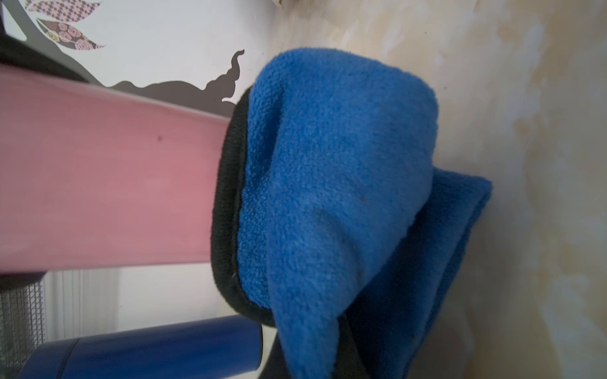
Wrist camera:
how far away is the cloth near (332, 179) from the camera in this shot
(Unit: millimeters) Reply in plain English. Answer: Roughly 62 millimetres from the viewpoint.
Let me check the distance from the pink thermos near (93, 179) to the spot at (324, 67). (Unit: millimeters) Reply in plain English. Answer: Roughly 83 millimetres.
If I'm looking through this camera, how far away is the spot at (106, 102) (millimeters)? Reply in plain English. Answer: Roughly 79 millimetres from the viewpoint.
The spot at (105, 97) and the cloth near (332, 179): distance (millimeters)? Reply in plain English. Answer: About 86 millimetres.
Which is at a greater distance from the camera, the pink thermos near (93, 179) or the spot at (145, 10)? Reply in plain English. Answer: The spot at (145, 10) is more distant.
